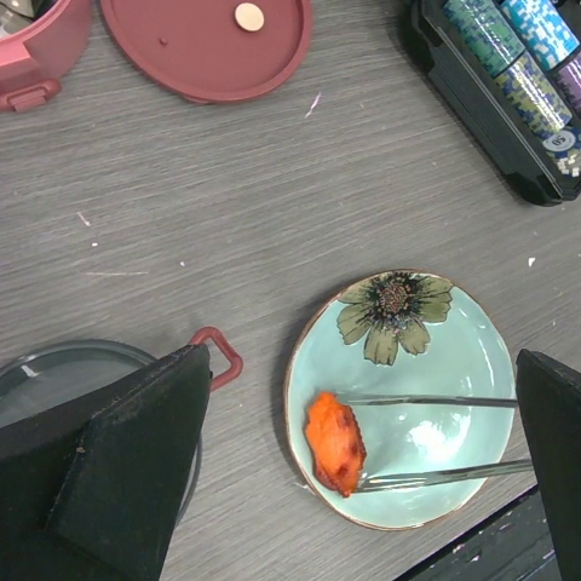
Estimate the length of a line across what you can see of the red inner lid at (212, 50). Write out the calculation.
Physical size ≈ 12.6 cm
Opposite edges: (124, 50), (306, 50)
Size in pixels = 306 − 124 = 182 px
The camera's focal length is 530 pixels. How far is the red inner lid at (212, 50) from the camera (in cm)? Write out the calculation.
Distance from the camera = focal length × physical size ÷ size in pixels = 530 × 12.6 ÷ 182 = 36.7 cm
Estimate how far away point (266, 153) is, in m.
0.39
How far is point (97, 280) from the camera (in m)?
0.34
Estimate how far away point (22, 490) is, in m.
0.07
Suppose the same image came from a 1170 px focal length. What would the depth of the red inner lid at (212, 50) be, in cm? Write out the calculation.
Distance from the camera = focal length × physical size ÷ size in pixels = 1170 × 12.6 ÷ 182 = 81.0 cm
